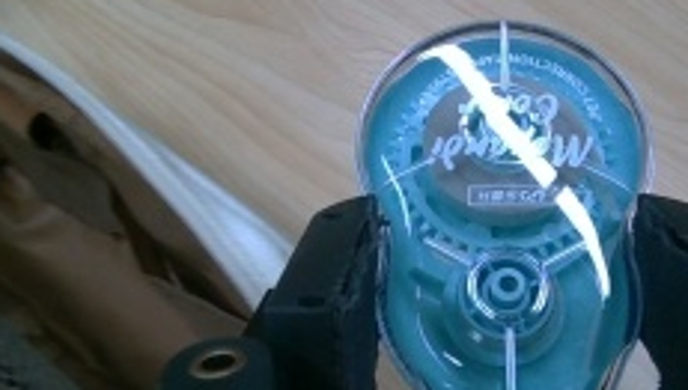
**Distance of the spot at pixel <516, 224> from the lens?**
~95mm.

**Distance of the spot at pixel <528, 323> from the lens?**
~90mm.

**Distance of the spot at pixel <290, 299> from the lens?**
~76mm.

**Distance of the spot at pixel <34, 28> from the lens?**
~361mm.

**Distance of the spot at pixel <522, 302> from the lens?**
~91mm.

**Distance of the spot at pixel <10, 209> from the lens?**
~292mm.

